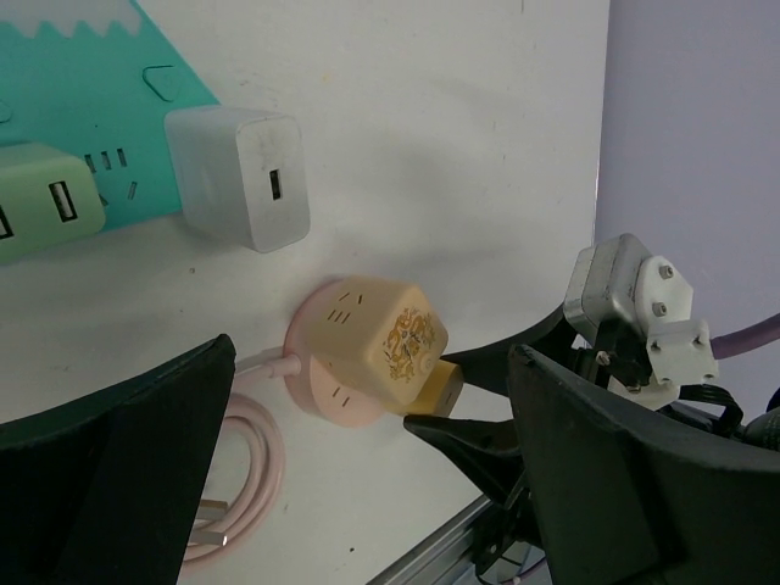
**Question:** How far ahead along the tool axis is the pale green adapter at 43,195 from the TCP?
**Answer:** About 3.2 cm.

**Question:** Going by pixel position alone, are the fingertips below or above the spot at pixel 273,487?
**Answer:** Above.

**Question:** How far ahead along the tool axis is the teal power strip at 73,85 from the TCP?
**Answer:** About 9.1 cm.

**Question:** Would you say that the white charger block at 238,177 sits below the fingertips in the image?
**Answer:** No.

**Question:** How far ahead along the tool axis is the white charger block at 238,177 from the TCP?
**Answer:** About 7.0 cm.

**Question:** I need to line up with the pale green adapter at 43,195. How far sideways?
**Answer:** 9.9 cm left.

